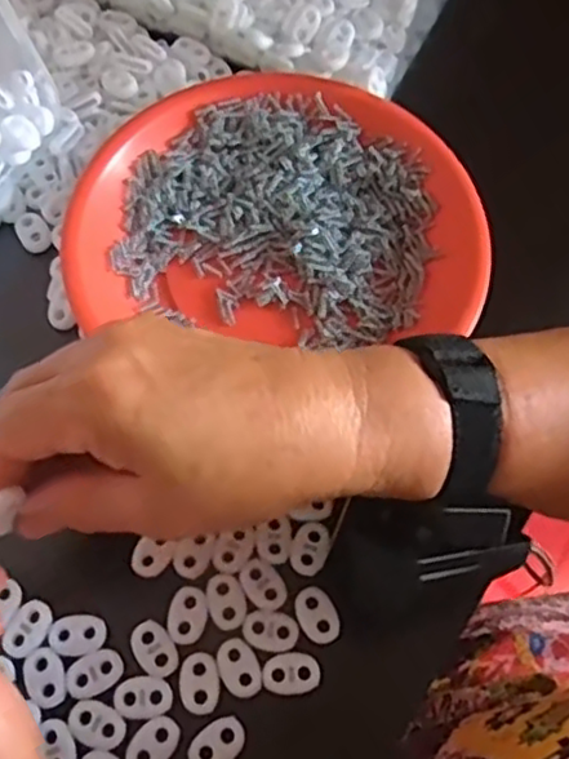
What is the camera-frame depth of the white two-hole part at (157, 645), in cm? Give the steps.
Edge pixels: (138, 625), (170, 675)
Actual span parallel to the image plane ≈ 2.4 cm
Span in the image = sqrt((170 - 138)^2 + (675 - 625)^2) = 59 px
Focal length ≈ 780 px
Distance from the camera = focal length * actual span / span in the image = 780 * 2.4 / 59 = 31.7 cm
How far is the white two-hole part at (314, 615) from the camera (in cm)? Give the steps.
Edge pixels: (303, 589), (330, 643)
Actual span parallel to the image plane ≈ 2.5 cm
Span in the image = sqrt((330 - 303)^2 + (643 - 589)^2) = 60 px
Distance from the camera = focal length * actual span / span in the image = 780 * 2.5 / 60 = 32.5 cm
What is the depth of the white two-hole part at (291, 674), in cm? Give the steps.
Edge pixels: (262, 674), (321, 674)
Actual span parallel to the image plane ≈ 2.3 cm
Span in the image = 321 - 262 = 59 px
Distance from the camera = focal length * actual span / span in the image = 780 * 2.3 / 59 = 30.4 cm
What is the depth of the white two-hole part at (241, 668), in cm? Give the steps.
Edge pixels: (229, 639), (249, 698)
Actual span parallel to the image plane ≈ 2.5 cm
Span in the image = sqrt((249 - 229)^2 + (698 - 639)^2) = 62 px
Distance from the camera = focal length * actual span / span in the image = 780 * 2.5 / 62 = 31.5 cm
